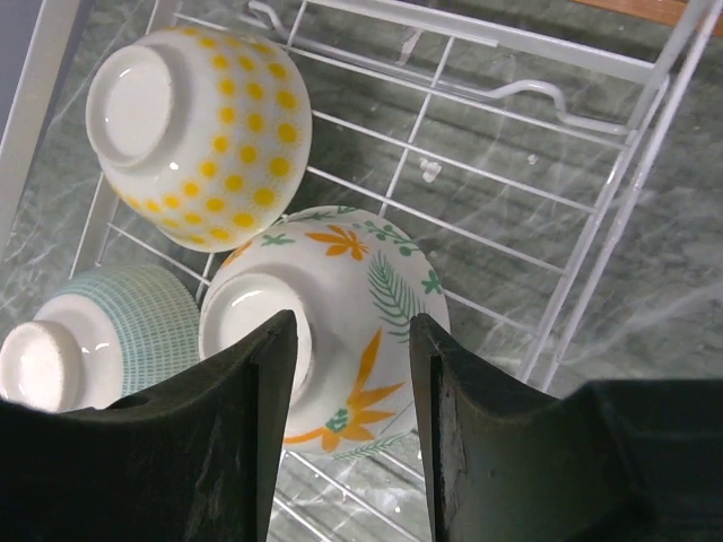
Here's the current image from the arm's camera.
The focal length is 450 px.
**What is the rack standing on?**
The rack is on a grey, marbled surface.

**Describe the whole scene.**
Three patterned bowls rest in a white wire rack on a grey, marbled surface. One has yellow dots, one has orange flowers and green leaves, and one has a pale green pattern. Two black gripper fingers reach in from the bottom of the view.

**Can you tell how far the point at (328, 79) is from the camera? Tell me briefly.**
26.9 centimeters or so.

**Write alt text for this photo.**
A black gripper reaches toward patterned bowls tipped on their sides in a white wire rack.

